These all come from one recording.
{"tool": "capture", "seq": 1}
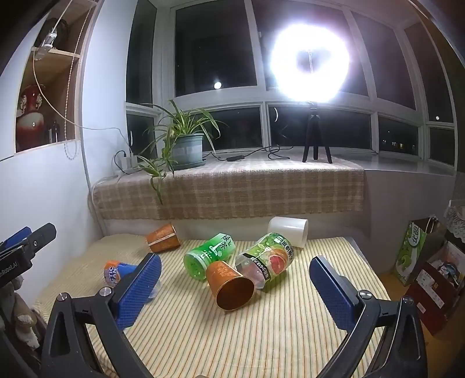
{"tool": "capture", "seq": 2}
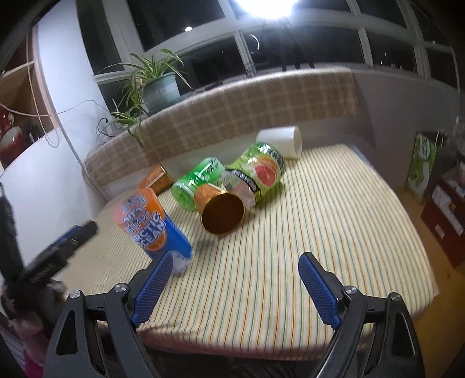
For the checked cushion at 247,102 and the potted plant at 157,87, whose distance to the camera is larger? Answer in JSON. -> {"answer": "potted plant"}
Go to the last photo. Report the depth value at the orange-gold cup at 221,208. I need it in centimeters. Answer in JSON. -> {"answer_cm": 29.7}
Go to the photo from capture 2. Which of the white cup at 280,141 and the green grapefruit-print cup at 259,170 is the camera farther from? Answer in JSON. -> {"answer": "white cup"}
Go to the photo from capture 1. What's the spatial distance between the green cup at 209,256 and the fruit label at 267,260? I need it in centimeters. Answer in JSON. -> {"answer_cm": 12.4}
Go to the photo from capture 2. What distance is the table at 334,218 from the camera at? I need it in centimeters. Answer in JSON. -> {"answer_cm": 24.2}
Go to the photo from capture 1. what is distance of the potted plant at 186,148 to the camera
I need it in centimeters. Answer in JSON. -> {"answer_cm": 58.8}
